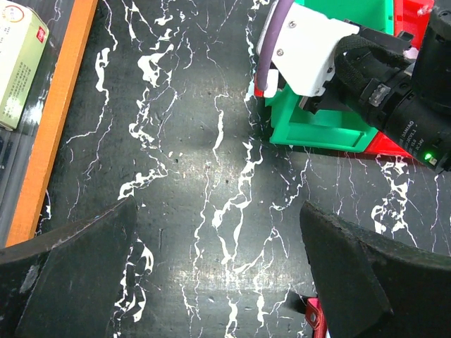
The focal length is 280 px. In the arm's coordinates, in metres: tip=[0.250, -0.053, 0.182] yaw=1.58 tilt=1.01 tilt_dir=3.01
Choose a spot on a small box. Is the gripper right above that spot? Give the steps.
Small box: at (17, 63)
Spot straight below the gripper: (186, 205)
Offset right in the image: about -0.166 m
Offset up in the image: about 0.131 m
Image right, in the arm's axes = (cos(yaw), sin(yaw)) = (cos(1.58), sin(1.58)) = (-0.009, 1.000)
Image up, in the arm's axes = (-sin(yaw), cos(yaw)) = (-1.000, -0.009)
Move = offset right * image right + offset up * image up = -0.166 * (-0.009, 1.000) + 0.131 * (-1.000, -0.009) = (-0.130, -0.167) m
Target = tip + move = (0.250, -0.053) + (-0.130, -0.167) = (0.120, -0.220) m
Distance to move = sqrt((-0.130)^2 + (-0.167)^2) = 0.212 m
Lined up (within 0.02 m)? 0.212 >= 0.02, so no
